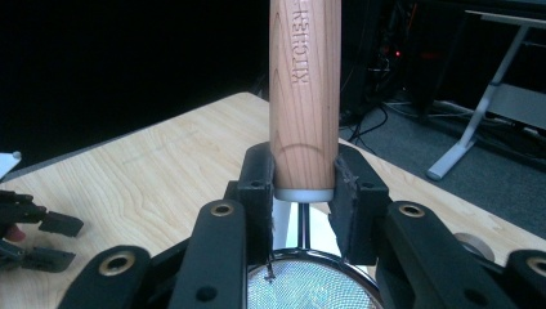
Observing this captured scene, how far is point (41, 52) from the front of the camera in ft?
3.400

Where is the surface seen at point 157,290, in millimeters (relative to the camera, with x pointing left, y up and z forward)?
(25, -30, 61)

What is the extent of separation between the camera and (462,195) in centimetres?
124.4

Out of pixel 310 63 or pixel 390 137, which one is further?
pixel 390 137

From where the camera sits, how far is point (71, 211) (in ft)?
1.296

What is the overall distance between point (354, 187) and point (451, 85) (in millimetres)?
2108

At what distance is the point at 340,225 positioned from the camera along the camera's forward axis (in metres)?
0.086

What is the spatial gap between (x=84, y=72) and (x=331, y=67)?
4.497 feet

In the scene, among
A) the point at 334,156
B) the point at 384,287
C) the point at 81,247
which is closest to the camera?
the point at 384,287

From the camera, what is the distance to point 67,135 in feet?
4.102

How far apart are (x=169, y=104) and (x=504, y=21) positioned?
141.8cm

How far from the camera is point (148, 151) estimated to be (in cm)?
50.8

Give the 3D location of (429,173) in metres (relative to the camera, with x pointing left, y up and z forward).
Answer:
(-0.744, -0.090, 1.321)

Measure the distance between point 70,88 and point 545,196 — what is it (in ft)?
6.925

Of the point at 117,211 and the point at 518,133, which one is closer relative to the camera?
the point at 117,211

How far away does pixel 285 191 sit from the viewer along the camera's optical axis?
96mm

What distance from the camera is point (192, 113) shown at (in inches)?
24.40
